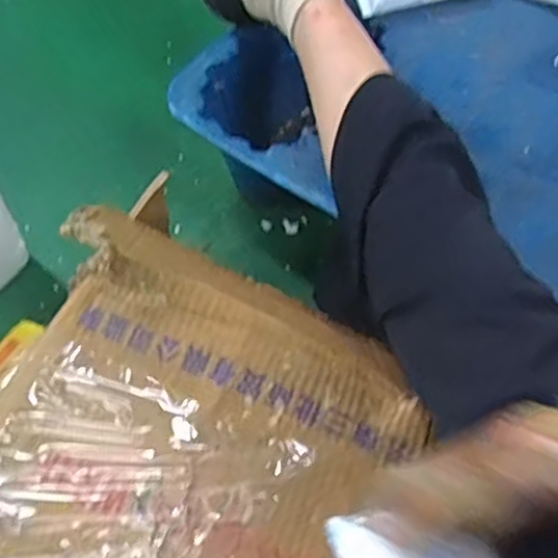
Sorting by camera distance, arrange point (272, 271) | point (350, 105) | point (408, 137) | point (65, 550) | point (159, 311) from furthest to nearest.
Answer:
1. point (272, 271)
2. point (350, 105)
3. point (408, 137)
4. point (159, 311)
5. point (65, 550)

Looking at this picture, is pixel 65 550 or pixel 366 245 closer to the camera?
pixel 65 550

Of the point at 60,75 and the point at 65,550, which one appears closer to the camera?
the point at 65,550

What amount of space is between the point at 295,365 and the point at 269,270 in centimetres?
30.9

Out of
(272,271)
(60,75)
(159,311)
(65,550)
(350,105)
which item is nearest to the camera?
(65,550)

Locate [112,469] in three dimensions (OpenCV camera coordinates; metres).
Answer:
(-0.100, 0.114, 0.430)

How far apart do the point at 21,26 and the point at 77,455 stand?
2.363 feet

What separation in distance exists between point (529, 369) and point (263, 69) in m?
0.487

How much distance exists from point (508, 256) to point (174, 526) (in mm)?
269

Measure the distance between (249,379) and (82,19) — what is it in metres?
0.700

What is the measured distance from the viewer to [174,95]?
0.675 metres

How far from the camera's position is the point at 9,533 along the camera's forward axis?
16.52 inches

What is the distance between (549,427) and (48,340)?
0.319 metres

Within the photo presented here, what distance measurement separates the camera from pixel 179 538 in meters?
0.415

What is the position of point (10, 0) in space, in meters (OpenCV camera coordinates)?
(-0.373, -0.387, 0.965)

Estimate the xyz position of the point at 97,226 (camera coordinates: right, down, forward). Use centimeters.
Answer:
(-11.8, -3.5, 45.5)

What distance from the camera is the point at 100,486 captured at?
0.427m

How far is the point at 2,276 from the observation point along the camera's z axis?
709mm

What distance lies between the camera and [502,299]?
1.434ft

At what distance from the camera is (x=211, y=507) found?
42.1cm

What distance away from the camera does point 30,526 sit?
0.421m

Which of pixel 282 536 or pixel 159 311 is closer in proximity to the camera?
pixel 282 536

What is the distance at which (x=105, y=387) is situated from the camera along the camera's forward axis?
44.9 centimetres
